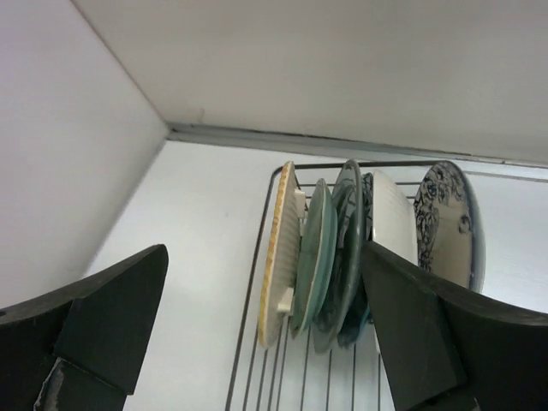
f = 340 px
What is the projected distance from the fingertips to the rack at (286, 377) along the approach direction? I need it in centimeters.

Around 3.2 cm.

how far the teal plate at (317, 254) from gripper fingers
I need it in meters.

Around 0.181 m.

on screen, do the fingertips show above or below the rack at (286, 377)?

Above.

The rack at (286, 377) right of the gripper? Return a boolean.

True

